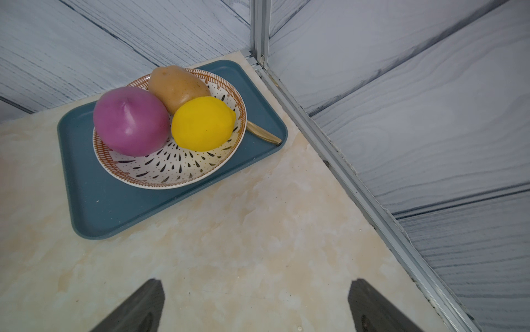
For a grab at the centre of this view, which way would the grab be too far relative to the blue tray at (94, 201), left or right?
Right.
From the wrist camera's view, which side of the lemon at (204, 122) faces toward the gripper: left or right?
Right.
